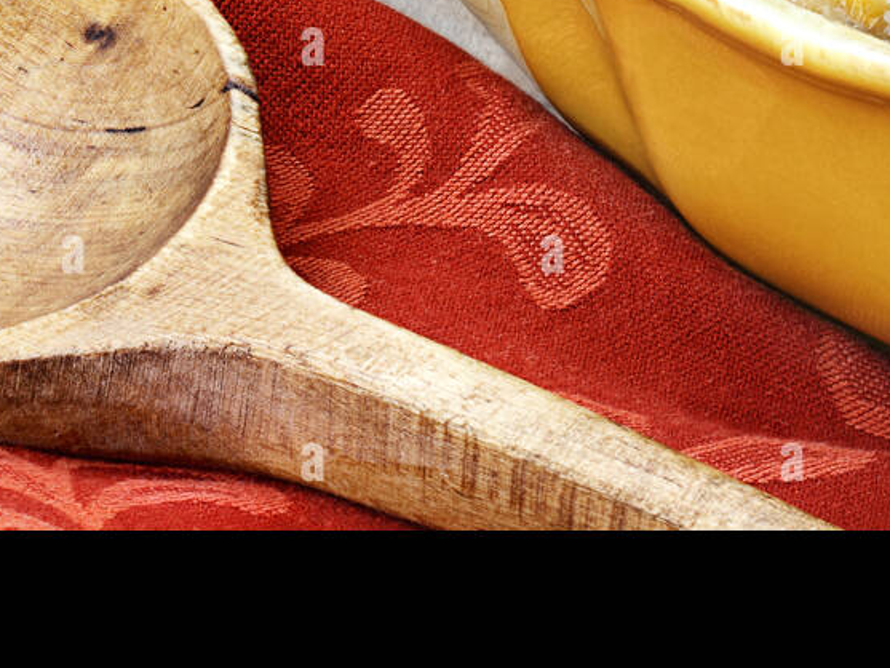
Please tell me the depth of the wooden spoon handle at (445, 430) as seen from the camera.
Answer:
The depth is 32.2 cm.
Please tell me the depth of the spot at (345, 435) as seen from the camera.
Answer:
The depth is 32.9 cm.
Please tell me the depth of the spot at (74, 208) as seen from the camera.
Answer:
The depth is 36.1 cm.
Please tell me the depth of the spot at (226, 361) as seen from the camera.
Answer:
The depth is 33.4 cm.
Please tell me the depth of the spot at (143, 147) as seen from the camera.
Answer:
The depth is 36.5 cm.
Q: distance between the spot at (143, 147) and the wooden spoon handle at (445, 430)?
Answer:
~6.2 cm
